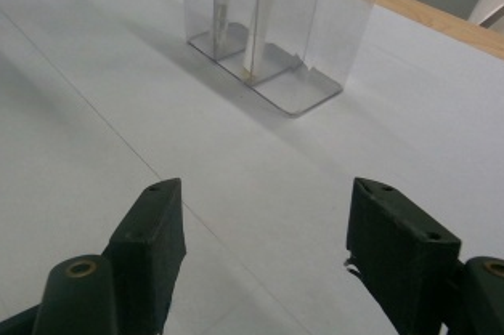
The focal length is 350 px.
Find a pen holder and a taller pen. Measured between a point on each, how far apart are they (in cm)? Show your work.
Pen holder: pixel (281, 37), depth ≈ 20.3 cm
Taller pen: pixel (256, 44), depth ≈ 22.2 cm
Offset in the image plane ≈ 1.4 cm
Depth offset = 22.2 - 20.3 = 1.9 cm
Distance = √(offset in the image plane² + depth offset²) = √(1.4² + 1.9²) = 2.4 cm
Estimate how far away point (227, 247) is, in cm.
17.2
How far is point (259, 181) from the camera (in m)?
0.200
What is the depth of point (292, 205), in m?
0.191
